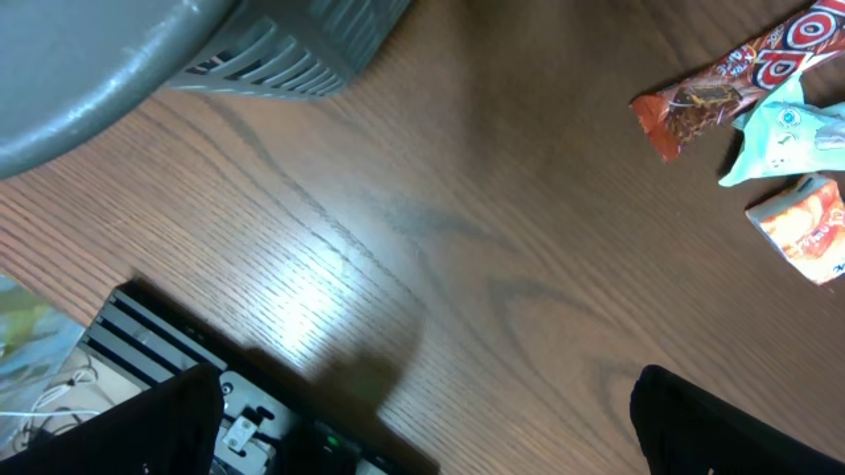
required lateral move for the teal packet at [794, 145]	right
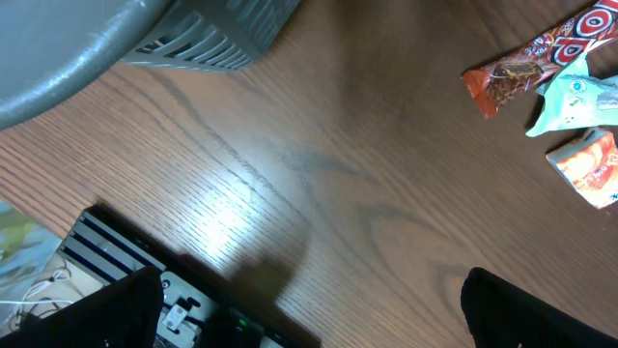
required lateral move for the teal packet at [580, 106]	right
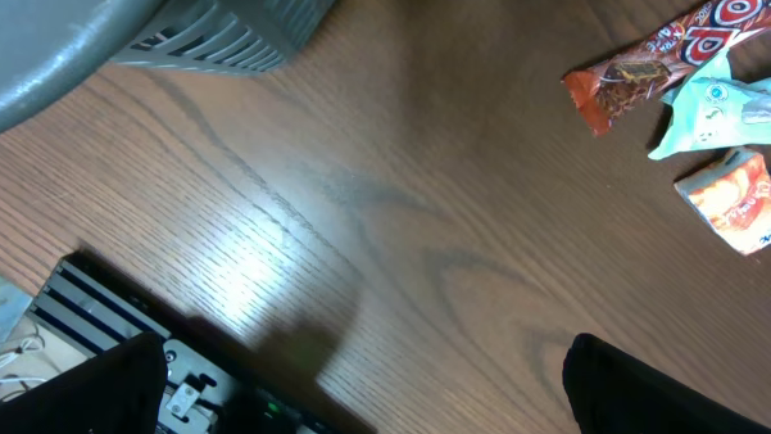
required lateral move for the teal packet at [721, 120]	right
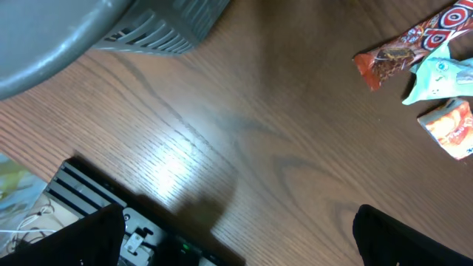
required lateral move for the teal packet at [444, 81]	right
